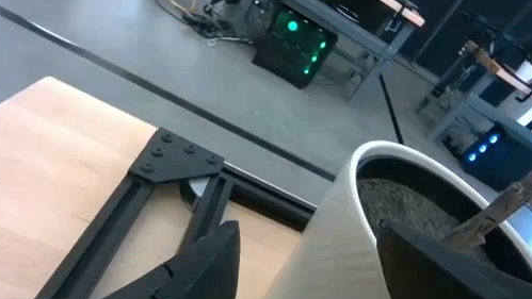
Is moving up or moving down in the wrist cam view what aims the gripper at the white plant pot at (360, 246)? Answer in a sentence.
Nudge it down.
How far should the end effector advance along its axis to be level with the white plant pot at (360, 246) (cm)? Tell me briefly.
Roughly 2.1 centimetres.
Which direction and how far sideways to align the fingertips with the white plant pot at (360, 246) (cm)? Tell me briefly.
Around 2.3 centimetres to the right.
